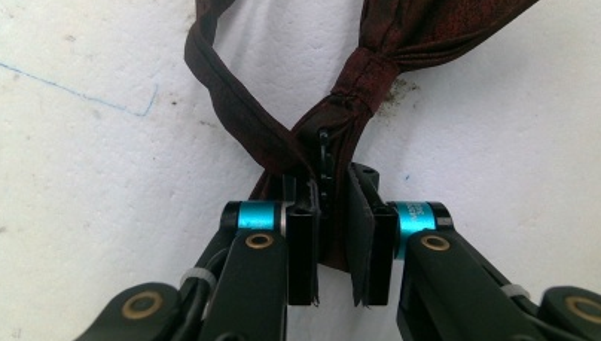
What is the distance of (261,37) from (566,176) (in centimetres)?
11.8

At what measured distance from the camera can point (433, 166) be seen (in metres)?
0.114

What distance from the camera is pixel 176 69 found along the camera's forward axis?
0.125 m

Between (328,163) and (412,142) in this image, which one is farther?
(412,142)

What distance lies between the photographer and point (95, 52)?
0.424 ft

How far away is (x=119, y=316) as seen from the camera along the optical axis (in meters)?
0.053

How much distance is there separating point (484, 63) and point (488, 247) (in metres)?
0.064

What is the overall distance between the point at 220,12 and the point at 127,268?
0.104 m

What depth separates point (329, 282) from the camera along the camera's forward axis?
0.110m

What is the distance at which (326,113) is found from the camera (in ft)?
0.312

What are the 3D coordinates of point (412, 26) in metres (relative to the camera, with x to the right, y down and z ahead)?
(0.032, -0.041, 0.092)

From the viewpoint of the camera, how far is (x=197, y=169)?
0.400 feet

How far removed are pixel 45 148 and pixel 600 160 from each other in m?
0.205

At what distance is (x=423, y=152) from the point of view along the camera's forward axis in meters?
0.114

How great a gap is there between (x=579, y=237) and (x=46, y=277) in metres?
0.195

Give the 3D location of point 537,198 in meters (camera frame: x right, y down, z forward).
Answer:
(0.081, 0.010, 0.110)

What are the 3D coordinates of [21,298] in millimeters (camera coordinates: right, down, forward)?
(-110, 51, 125)

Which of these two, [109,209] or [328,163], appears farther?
[109,209]

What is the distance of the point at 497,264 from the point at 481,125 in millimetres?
48

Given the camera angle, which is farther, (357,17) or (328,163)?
(357,17)

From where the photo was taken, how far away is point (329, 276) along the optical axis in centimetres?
10.6
